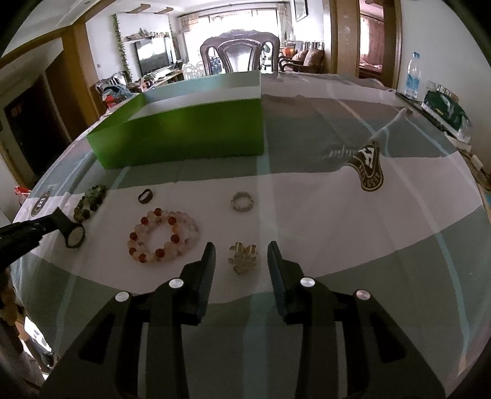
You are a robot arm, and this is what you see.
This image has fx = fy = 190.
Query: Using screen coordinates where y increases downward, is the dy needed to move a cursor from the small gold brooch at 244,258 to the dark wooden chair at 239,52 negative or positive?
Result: negative
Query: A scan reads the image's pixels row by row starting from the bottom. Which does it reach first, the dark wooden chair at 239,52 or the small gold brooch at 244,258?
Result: the small gold brooch
